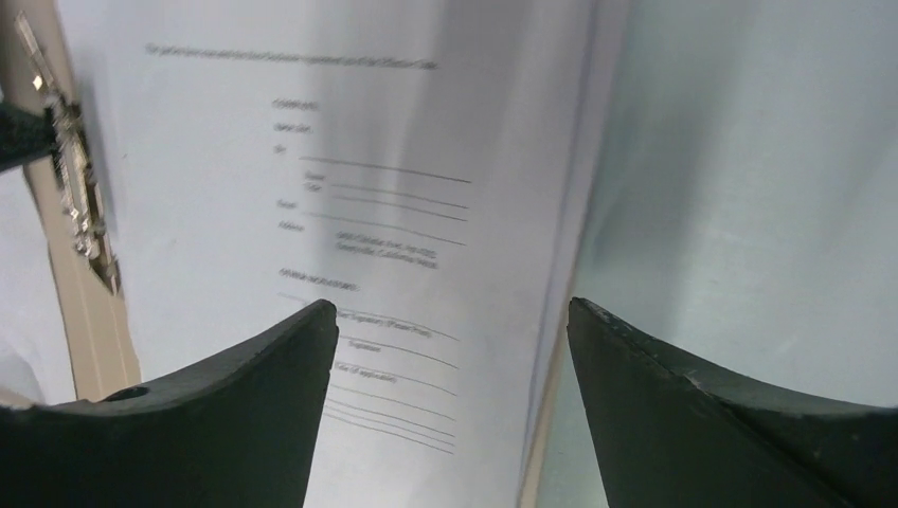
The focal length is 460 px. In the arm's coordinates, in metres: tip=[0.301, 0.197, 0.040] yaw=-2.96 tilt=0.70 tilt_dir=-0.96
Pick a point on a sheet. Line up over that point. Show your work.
Sheet: pixel (347, 131)
Where the gripper would land: (473, 279)
Error right in the picture ≈ -0.048 m
Error up in the picture ≈ 0.054 m
Picture right, in the arm's axes = (cos(yaw), sin(yaw)) = (cos(-2.96), sin(-2.96)) = (-0.984, -0.181)
Picture up, in the arm's axes = (-sin(yaw), cos(yaw)) = (0.181, -0.984)
Move = error right * picture right + error up * picture up = -0.048 * (-0.984, -0.181) + 0.054 * (0.181, -0.984) = (0.057, -0.044) m
Goal = tip + move = (0.301, 0.197) + (0.057, -0.044) = (0.358, 0.153) m
Distance to move = sqrt(0.057^2 + (-0.044)^2) = 0.072 m
Already lined up (within 0.02 m)? 0.072 >= 0.02, so no
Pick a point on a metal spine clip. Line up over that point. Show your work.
Metal spine clip: pixel (83, 200)
Where the gripper would land: (473, 279)
Error right in the picture ≈ -0.187 m
Error up in the picture ≈ 0.023 m
Picture right, in the arm's axes = (cos(yaw), sin(yaw)) = (cos(-2.96), sin(-2.96)) = (-0.984, -0.181)
Picture up, in the arm's axes = (-sin(yaw), cos(yaw)) = (0.181, -0.984)
Move = error right * picture right + error up * picture up = -0.187 * (-0.984, -0.181) + 0.023 * (0.181, -0.984) = (0.188, 0.011) m
Goal = tip + move = (0.301, 0.197) + (0.188, 0.011) = (0.489, 0.208) m
Distance to move = sqrt(0.188^2 + 0.011^2) = 0.188 m
Already lined up (within 0.02 m)? 0.188 >= 0.02, so no
